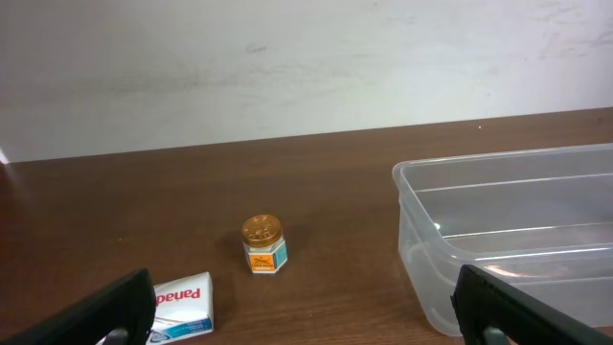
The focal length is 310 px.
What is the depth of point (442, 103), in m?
0.617
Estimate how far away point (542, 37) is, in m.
0.572
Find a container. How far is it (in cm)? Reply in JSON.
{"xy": [508, 212], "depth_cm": 32.7}
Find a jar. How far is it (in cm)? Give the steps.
Pixel: (262, 230)
Opposite edges: (259, 215), (268, 273)
Size in the image = sqrt((268 - 259)^2 + (273 - 215)^2) = 59 px
True size: about 5.9 cm
Distance = focal length * true size / size in the image = 310 * 5.9 / 59 = 31.0 cm
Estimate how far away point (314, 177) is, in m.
0.476
